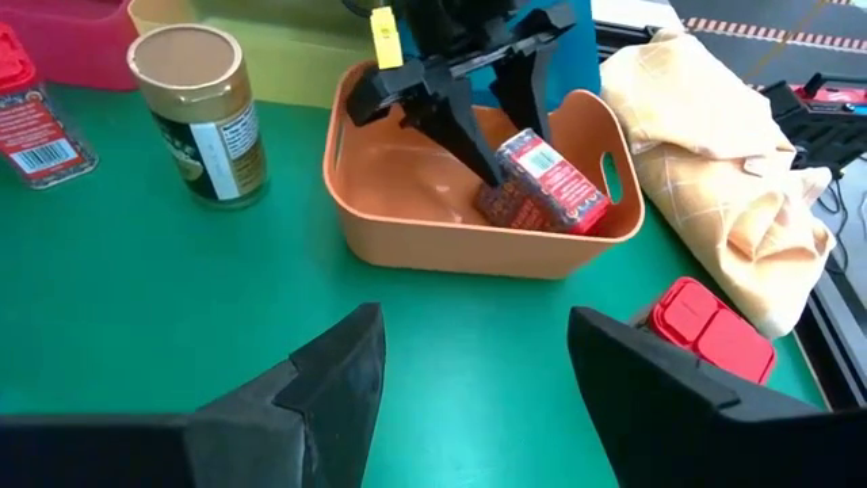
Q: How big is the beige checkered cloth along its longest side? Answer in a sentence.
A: The physical length of the beige checkered cloth comes to roughly 0.275 m.
